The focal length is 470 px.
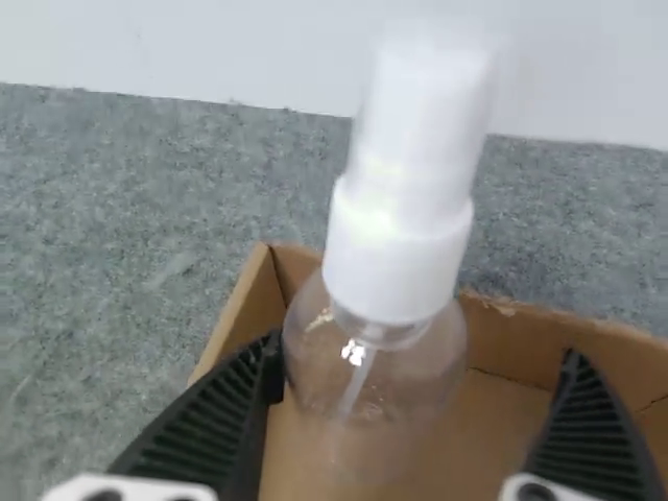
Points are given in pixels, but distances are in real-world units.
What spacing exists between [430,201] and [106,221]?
0.215m

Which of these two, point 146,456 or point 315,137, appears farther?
point 315,137

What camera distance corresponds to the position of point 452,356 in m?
0.102

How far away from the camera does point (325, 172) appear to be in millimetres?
263

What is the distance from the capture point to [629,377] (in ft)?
0.548

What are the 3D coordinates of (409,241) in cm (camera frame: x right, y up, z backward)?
(1.0, 0.2, -7.4)

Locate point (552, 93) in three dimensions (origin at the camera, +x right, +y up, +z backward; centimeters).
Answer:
(11.4, 8.6, -25.7)

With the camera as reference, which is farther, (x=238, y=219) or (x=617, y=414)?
(x=238, y=219)

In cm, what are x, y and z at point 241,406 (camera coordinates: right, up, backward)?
(-2.1, -3.1, -9.6)

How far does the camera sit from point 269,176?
260 mm

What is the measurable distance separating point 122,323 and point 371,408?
148 millimetres

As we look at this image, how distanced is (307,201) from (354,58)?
0.270 ft

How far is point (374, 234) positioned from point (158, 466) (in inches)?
2.09

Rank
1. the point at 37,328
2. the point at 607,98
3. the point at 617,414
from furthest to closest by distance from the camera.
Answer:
1. the point at 607,98
2. the point at 37,328
3. the point at 617,414

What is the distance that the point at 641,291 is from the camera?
0.730 feet

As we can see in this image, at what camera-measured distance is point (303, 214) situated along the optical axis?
246 mm

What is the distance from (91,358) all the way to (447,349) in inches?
6.42

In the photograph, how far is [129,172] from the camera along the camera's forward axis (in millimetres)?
259

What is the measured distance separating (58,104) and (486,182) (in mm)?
261

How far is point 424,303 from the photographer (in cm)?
8.0

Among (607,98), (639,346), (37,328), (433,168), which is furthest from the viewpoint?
(607,98)

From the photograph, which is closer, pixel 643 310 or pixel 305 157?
pixel 643 310

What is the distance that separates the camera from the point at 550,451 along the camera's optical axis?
0.081 m
